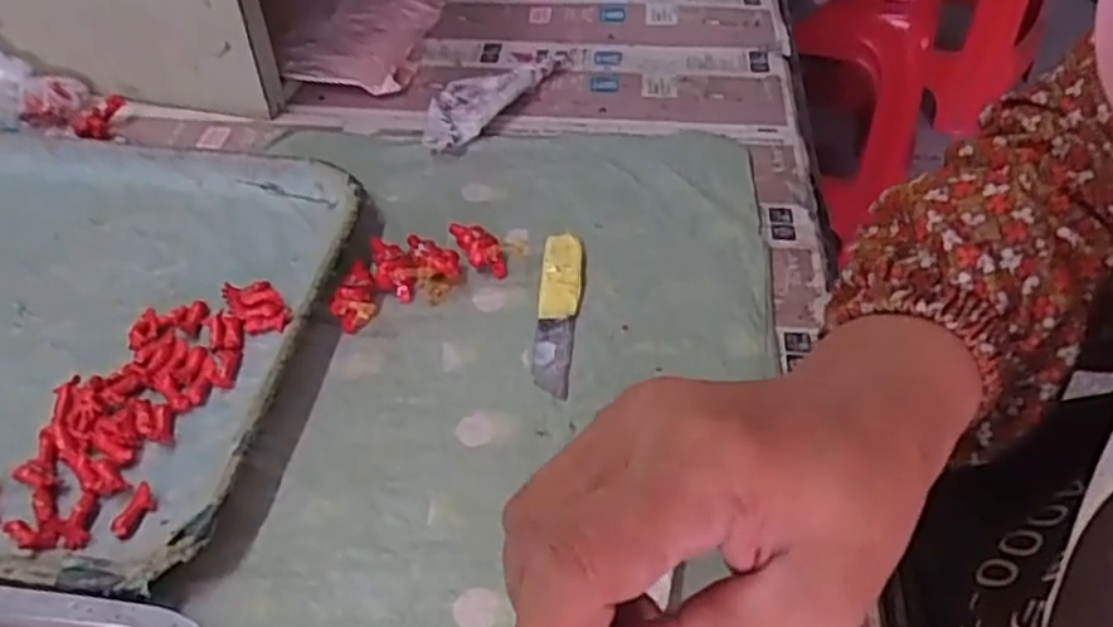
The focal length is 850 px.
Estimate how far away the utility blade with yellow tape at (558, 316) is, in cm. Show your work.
Edge pixels: (567, 233), (547, 393)
Physical span: about 8.1 cm
Span in the image = sqrt((567 - 547)^2 + (393 - 233)^2) = 161 px
Distance from the camera = focal length * physical span / span in the image = 850 * 8.1 / 161 = 42.8 cm
